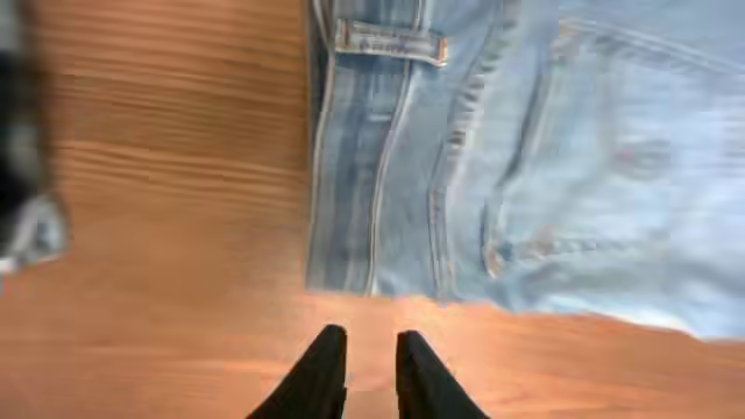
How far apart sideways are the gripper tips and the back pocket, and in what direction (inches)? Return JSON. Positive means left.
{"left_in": -6}

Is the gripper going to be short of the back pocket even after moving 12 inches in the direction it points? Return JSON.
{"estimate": false}

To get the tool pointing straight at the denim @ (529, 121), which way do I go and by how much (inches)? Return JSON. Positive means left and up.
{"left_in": -4, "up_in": 1}

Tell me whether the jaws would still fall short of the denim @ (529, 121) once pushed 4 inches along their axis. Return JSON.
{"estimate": true}

